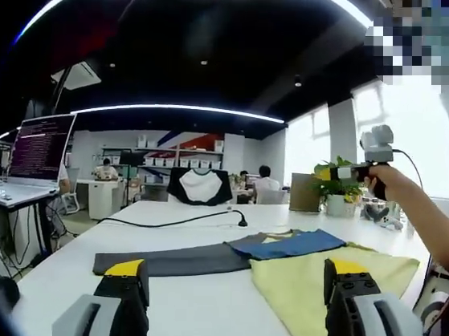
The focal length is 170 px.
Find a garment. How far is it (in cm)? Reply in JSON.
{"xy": [193, 188], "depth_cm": 120.2}
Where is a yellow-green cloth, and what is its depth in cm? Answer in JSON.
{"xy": [290, 281], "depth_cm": 25.0}
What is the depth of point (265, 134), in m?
5.559
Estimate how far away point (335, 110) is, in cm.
263.8
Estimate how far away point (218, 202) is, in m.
1.192
